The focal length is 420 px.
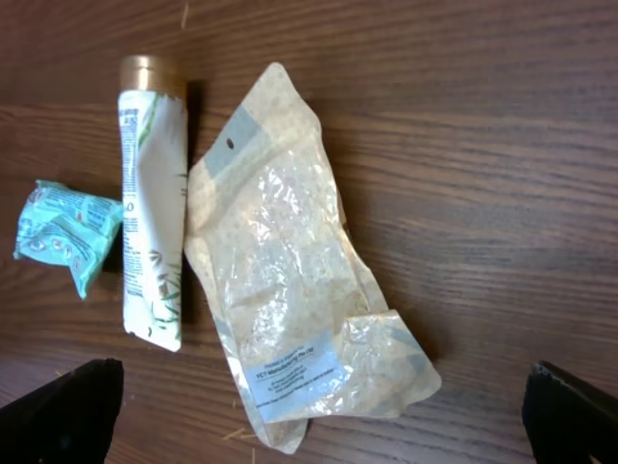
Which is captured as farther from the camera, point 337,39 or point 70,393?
point 337,39

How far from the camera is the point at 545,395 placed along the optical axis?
85mm

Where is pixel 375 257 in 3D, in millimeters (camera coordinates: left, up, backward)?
(-43, -16, -272)

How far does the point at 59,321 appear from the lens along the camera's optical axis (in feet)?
1.299

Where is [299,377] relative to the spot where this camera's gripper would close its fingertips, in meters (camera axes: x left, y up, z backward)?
(0.008, -0.048, -0.144)

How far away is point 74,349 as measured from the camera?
1.263 ft

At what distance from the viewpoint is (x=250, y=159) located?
0.955ft

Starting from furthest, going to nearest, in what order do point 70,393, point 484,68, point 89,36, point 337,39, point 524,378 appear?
point 89,36 > point 337,39 > point 484,68 > point 524,378 > point 70,393

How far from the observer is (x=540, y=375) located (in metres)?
0.088

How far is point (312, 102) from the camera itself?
0.300 m

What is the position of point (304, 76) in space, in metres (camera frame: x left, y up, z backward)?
(0.003, 0.113, -0.304)

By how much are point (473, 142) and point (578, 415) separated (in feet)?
0.671

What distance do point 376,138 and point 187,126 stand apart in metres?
0.162

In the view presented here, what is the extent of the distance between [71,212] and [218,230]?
159 millimetres

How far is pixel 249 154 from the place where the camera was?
0.958 feet

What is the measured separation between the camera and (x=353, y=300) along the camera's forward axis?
9.40 inches

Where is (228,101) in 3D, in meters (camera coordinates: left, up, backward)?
(0.063, 0.103, -0.330)

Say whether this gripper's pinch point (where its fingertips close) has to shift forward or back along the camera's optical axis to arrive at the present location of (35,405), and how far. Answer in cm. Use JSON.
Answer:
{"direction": "back", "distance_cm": 2.4}

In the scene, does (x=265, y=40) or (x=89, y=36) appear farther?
(x=89, y=36)

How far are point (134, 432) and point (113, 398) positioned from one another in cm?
30.0

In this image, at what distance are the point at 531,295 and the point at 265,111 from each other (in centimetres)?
19.5

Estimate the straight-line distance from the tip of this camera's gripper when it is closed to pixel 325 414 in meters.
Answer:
0.148

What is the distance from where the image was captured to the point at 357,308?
23.5 centimetres

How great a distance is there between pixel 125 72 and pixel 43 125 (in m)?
0.180

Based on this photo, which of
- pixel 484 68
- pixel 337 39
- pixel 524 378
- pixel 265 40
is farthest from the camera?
pixel 265 40

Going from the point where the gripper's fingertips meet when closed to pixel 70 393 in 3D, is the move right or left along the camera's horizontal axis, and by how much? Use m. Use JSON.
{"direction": "left", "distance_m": 0.047}

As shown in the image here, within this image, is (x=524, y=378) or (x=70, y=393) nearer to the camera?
(x=70, y=393)
